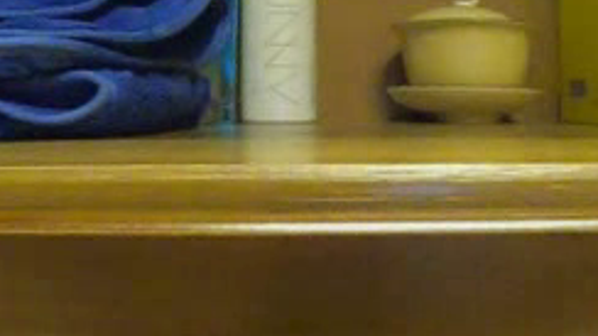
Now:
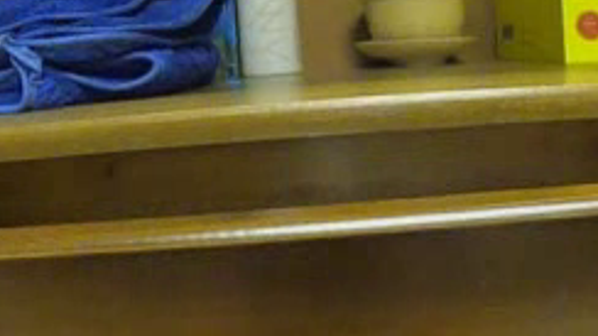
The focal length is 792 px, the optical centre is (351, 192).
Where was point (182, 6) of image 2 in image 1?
[157, 16]
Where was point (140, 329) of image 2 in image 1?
moved
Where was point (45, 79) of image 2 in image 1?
out of view
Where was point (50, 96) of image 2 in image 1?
out of view
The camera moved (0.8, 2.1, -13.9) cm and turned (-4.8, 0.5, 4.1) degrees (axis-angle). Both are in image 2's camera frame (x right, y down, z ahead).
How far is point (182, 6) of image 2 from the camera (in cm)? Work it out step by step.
Same point in image 1: (157, 16)
Lens distortion: too large to triangulate
Estimated depth: about 46.0 cm
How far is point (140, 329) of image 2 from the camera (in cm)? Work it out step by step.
Same point in image 1: it moved, so can't triangulate
Estimated depth: about 13.9 cm
